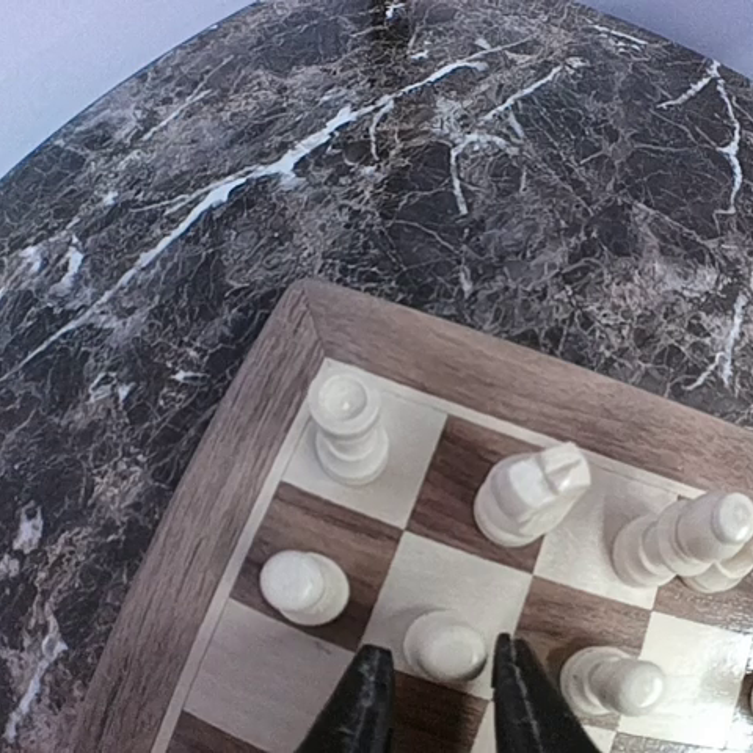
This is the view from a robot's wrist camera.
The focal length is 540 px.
- Is the pointing axis of your fingers within 1.1 inches of the rook? Reply YES or NO.
- NO.
- In the wrist camera image, what side-to-side and up-down translation aligns the tool tip with the knight? In inches, please.
- 0.5 inches to the right, 1.4 inches up.
- Give me the range from the camera to the rook. In inches, please.
- Roughly 3.7 inches.
- Tell the distance of the fingers tips to the white pawn. In inches, please.
- Roughly 0.4 inches.
